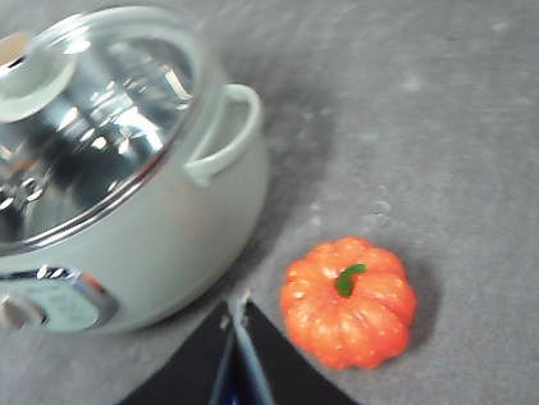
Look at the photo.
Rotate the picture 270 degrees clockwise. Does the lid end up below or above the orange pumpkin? Below
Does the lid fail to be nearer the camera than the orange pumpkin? Yes
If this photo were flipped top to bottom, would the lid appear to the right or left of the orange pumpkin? Left
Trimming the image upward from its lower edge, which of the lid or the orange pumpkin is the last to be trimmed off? The lid
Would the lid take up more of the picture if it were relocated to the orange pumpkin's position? Yes
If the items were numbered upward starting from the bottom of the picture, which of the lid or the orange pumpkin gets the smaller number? The orange pumpkin
